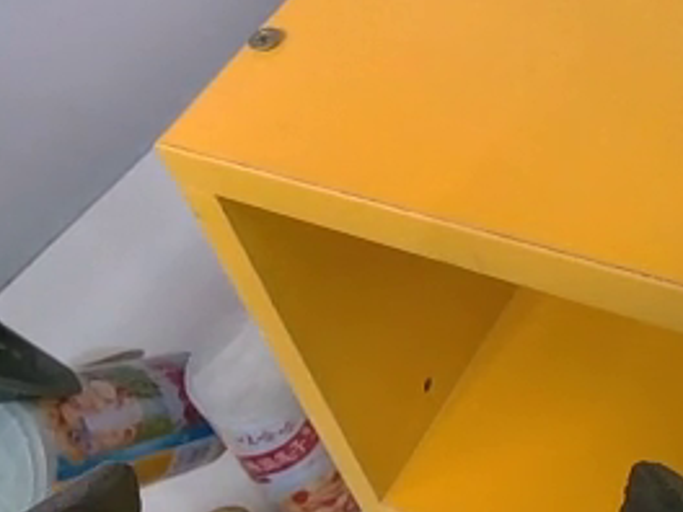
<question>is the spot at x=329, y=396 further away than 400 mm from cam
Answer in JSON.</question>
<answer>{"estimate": false}</answer>
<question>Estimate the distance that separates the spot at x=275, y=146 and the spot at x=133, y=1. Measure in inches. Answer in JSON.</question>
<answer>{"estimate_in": 26.9}</answer>
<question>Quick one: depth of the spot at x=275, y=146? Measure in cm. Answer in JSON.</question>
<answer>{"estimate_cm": 21.7}</answer>
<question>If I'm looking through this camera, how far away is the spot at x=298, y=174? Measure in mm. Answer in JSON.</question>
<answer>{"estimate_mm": 209}</answer>
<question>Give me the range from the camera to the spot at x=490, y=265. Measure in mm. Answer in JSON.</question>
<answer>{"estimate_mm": 189}</answer>
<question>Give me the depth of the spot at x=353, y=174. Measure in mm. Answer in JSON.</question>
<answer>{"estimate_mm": 204}</answer>
